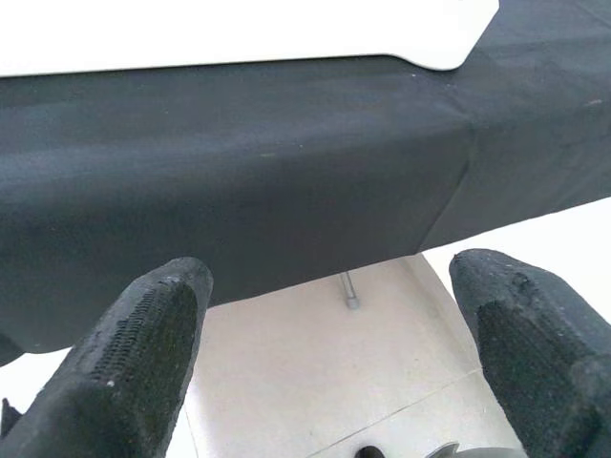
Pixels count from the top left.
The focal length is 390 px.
The depth at the surface at (520, 77) is 27.3 centimeters.
The depth at the surface at (430, 439) is 83.3 centimeters.
The depth at the surface at (511, 342) is 7.1 centimeters.
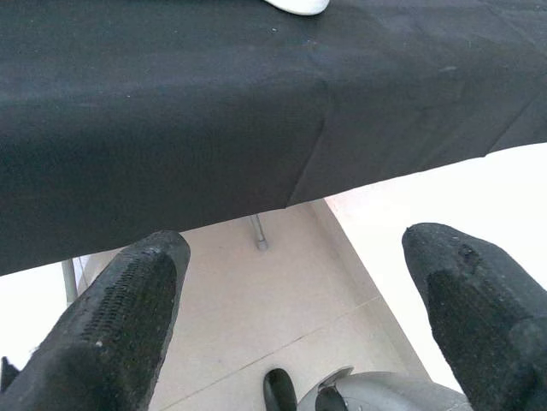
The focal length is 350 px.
The depth at the surface at (67, 44) is 16.5 centimeters.
The depth at the surface at (266, 356) is 83.8 centimeters.
The depth at the surface at (471, 110) is 30.3 centimeters.
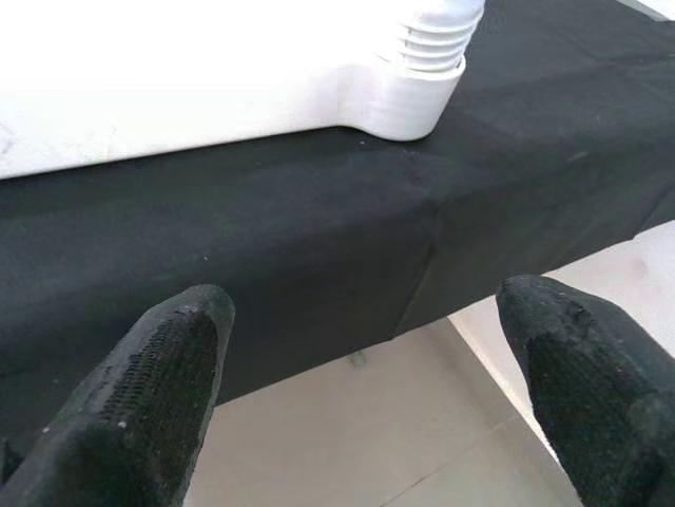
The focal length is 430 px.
The depth at the surface at (515, 127) is 27.2 centimeters.
The depth at the surface at (647, 207) is 34.4 centimeters.
The depth at the surface at (425, 247) is 22.2 centimeters.
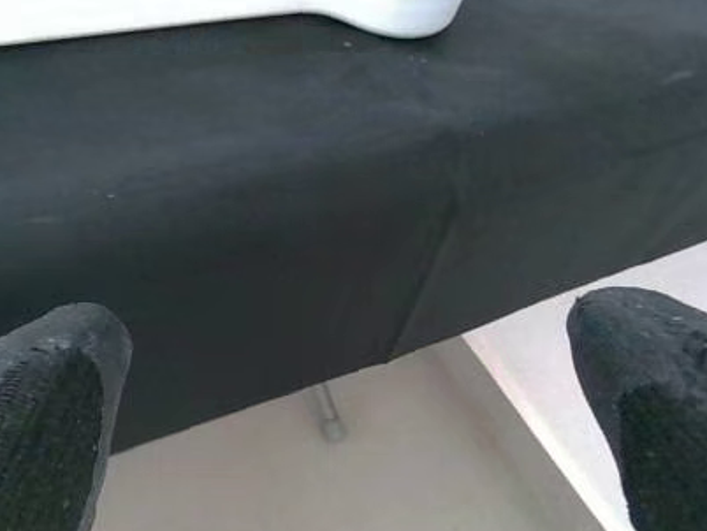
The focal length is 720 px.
The depth at the surface at (611, 391) is 8.8 centimeters.
The depth at the surface at (159, 101) is 18.5 centimeters.
The depth at the surface at (662, 72) is 26.8 centimeters.
